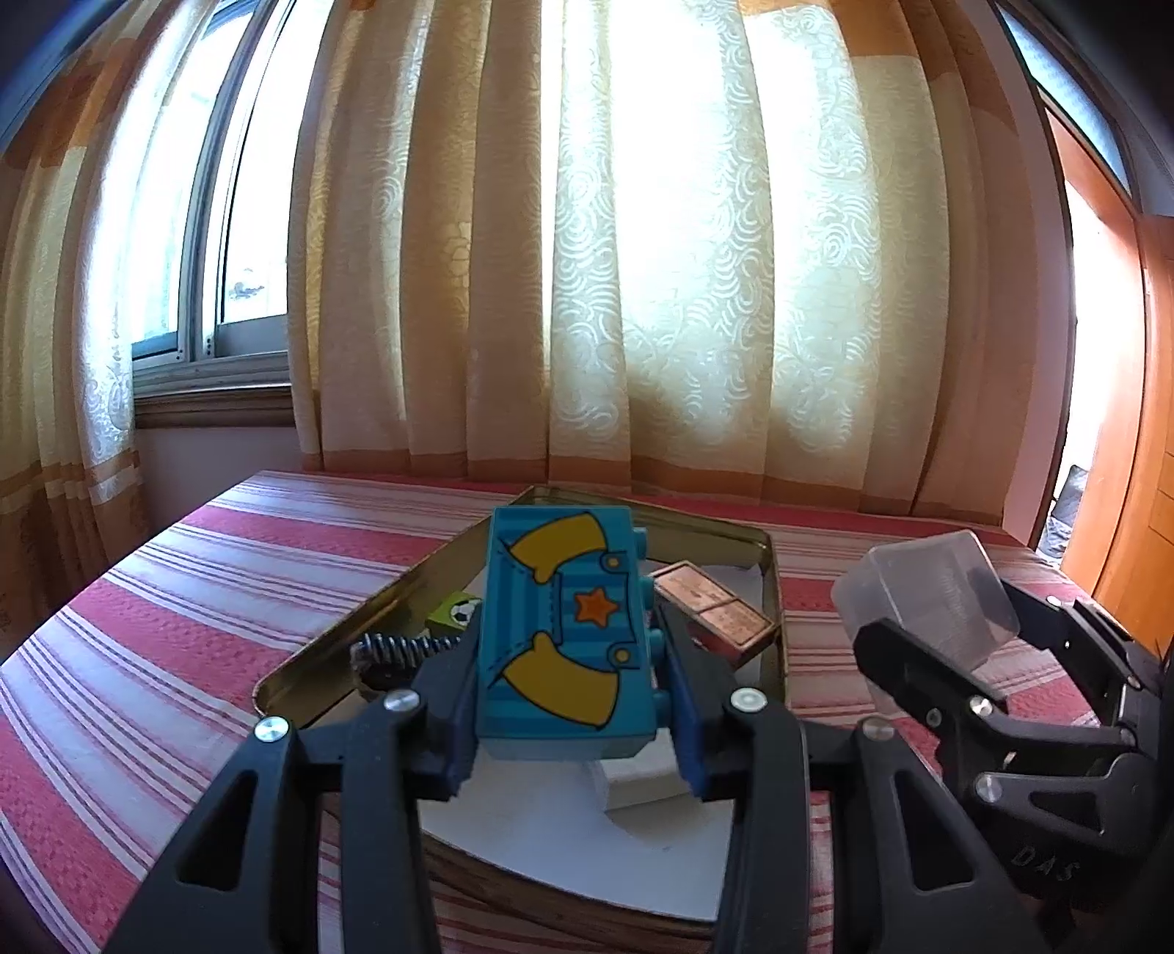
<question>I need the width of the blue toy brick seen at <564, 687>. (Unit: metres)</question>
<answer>0.037 m</answer>
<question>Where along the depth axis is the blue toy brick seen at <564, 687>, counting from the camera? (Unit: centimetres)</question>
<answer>8.8 cm</answer>
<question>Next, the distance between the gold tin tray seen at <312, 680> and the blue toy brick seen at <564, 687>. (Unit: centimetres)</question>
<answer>14.1 cm</answer>
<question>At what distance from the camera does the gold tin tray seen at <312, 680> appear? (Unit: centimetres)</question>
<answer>16.2 cm</answer>
